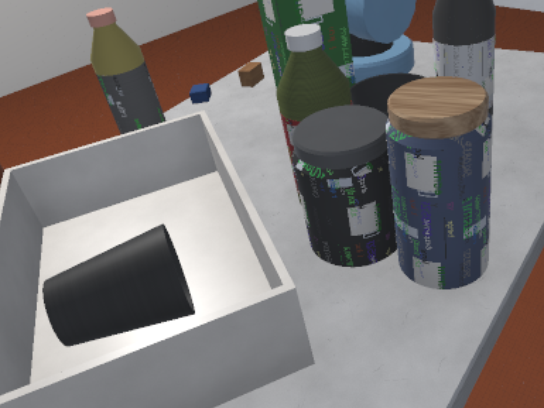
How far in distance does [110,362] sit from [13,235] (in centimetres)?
22.6

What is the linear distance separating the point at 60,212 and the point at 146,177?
93 millimetres

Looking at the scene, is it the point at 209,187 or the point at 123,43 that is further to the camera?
the point at 123,43

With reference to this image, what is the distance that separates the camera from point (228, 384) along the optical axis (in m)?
0.365

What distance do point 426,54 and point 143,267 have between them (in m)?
0.565

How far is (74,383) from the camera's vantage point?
0.325m

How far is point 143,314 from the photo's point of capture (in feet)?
1.324

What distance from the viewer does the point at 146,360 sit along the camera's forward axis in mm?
332

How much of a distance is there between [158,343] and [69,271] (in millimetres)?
120

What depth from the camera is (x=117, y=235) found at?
0.555m

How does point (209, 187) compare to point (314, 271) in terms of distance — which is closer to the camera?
point (314, 271)

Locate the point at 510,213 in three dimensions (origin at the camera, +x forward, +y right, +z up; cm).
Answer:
(46.0, 21.1, -0.9)

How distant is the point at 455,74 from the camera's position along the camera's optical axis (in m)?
0.512

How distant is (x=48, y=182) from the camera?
570 mm

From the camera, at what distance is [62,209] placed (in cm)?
58.9

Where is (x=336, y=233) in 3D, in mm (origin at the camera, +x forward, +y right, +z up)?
(424, 52, -23)
